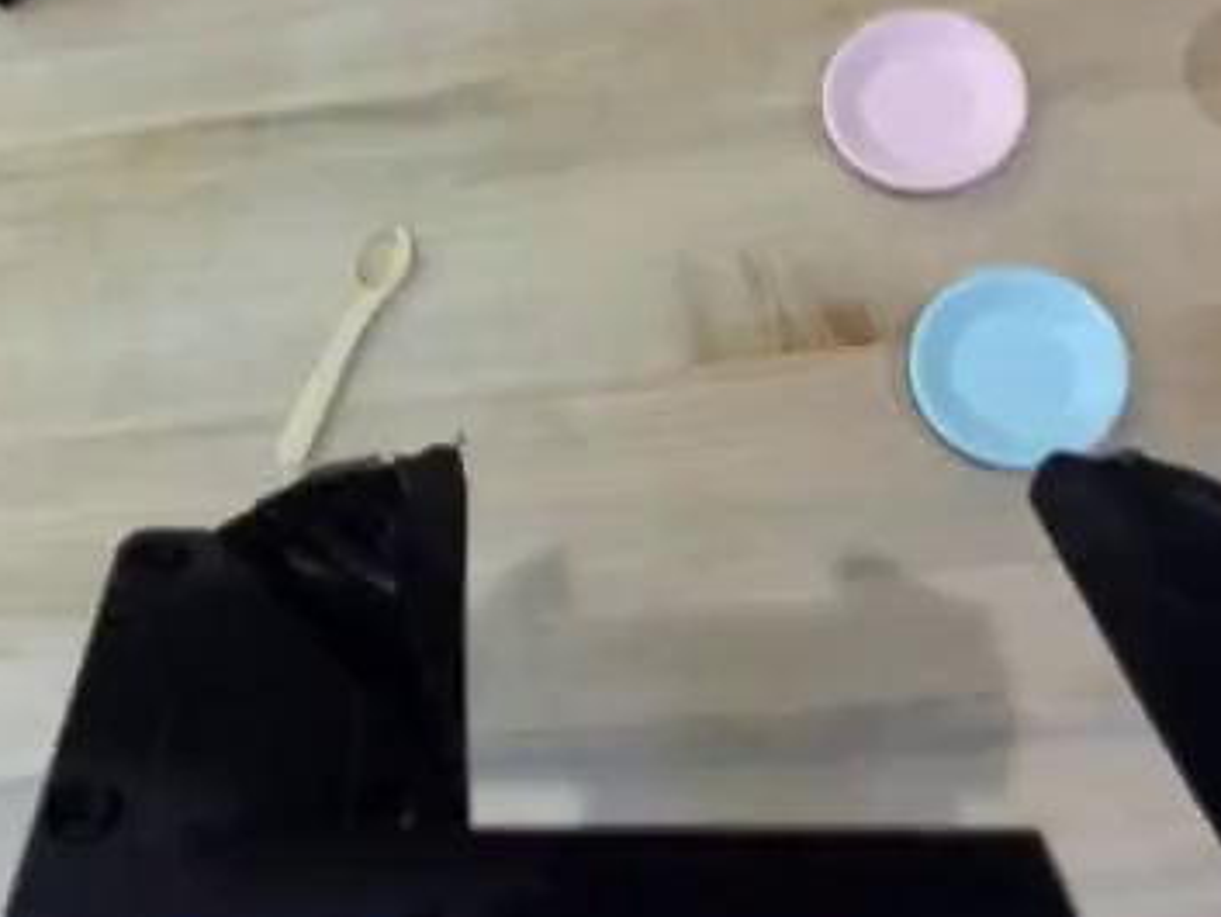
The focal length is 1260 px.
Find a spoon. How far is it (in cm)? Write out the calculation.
Location: (389, 250)
Edges: (283, 466), (401, 231)
Size in the image = sqrt((401 - 283)**2 + (466 - 231)**2) = 263 px
True size ~ 11.1 cm
Distance from the camera = focal length * true size / size in the image = 1260 * 11.1 / 263 = 53.2 cm
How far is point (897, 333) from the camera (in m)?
0.497
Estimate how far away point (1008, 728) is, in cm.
46.0
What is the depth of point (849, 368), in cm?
49.6
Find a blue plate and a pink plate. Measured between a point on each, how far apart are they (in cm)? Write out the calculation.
Blue plate: pixel (1018, 354), depth ~ 48.5 cm
Pink plate: pixel (928, 95), depth ~ 51.3 cm
Gap in the image plane ~ 10.9 cm
Depth gap = 51.3 - 48.5 = 2.8 cm
Distance = sqrt(gap in the image plane**2 + depth gap**2) = sqrt(10.9**2 + 2.8**2) = 11.3 cm
